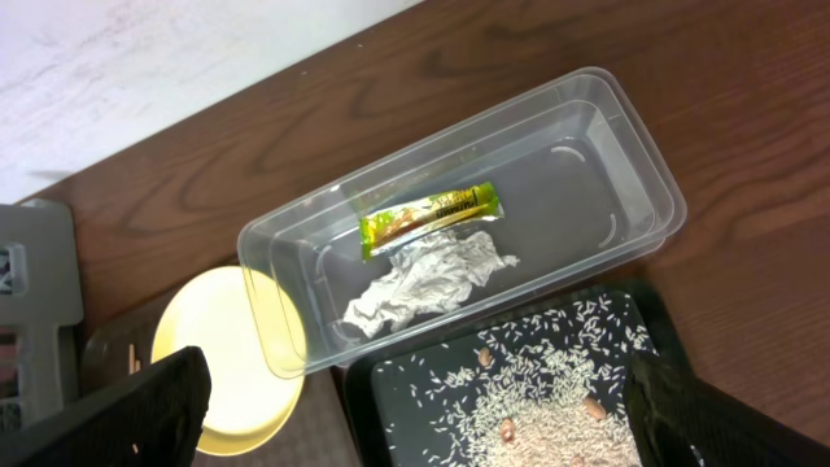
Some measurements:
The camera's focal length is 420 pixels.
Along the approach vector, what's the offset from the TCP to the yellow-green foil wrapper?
approximately 29.4 cm

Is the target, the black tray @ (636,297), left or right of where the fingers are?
right

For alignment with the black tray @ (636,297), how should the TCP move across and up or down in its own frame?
right: 18.7 cm and down: 12.5 cm

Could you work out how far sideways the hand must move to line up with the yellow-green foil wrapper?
left: 1.0 cm

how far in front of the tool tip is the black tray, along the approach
approximately 22.7 cm

